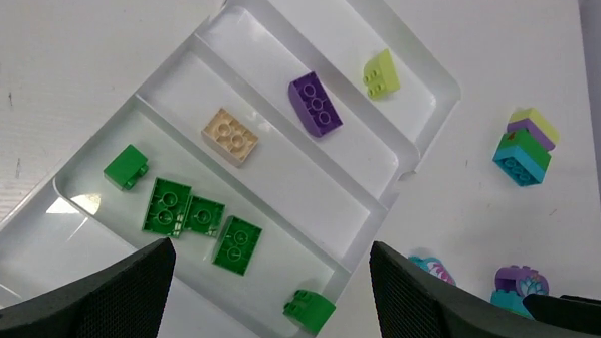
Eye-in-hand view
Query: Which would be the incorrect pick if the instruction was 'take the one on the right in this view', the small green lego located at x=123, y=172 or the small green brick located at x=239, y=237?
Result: the small green lego
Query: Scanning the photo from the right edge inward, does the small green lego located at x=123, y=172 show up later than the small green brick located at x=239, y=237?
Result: yes
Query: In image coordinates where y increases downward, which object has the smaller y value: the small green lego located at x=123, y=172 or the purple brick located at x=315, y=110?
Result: the purple brick
